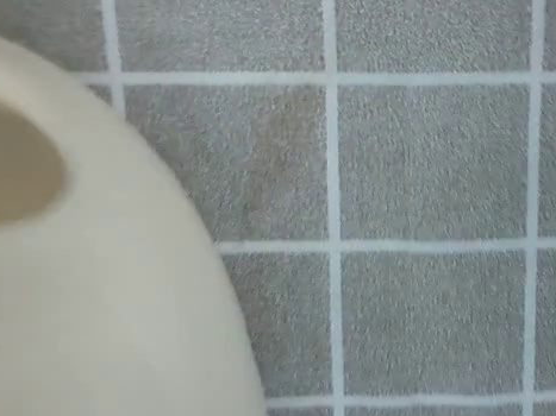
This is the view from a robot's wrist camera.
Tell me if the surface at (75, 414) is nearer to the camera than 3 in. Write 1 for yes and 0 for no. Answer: 0
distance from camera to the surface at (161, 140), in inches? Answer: Its depth is about 9.6 in.
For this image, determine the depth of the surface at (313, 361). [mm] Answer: Depth: 253 mm.
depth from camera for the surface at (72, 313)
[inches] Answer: The surface at (72, 313) sits about 8.2 in away.
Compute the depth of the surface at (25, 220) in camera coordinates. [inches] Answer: 8.4 in or so.
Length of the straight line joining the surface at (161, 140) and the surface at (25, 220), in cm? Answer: Close to 4.1 cm.
